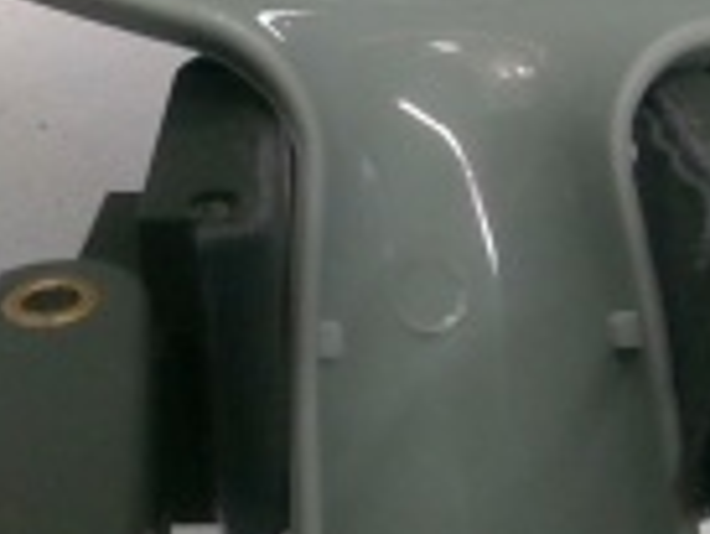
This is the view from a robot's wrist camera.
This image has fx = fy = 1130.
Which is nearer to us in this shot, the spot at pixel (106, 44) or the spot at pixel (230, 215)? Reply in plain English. The nearer one is the spot at pixel (230, 215).
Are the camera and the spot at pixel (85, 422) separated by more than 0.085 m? No.
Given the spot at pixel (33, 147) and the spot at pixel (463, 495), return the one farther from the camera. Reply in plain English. That would be the spot at pixel (33, 147).
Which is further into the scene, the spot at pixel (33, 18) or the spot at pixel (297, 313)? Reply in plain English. The spot at pixel (33, 18) is further away.
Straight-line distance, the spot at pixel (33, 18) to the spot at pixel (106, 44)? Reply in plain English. About 0.017 m.
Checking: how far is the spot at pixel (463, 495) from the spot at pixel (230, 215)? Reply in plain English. Roughly 0.028 m in a straight line.
